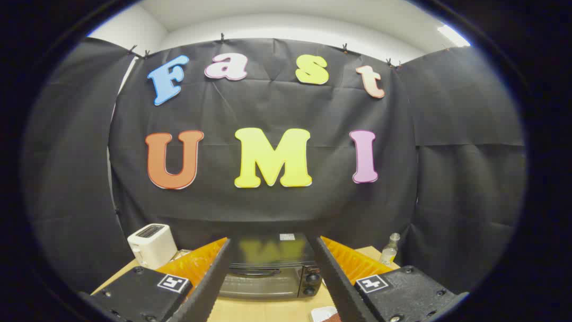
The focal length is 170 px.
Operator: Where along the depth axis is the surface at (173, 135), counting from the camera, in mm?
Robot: 707 mm
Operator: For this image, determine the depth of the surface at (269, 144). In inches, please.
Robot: 31.2 in
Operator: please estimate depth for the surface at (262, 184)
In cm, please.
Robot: 75.5 cm
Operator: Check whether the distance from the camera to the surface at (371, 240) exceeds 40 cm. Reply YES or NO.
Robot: YES
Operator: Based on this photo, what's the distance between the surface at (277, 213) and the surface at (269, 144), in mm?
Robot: 369 mm
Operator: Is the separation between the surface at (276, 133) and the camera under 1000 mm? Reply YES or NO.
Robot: YES
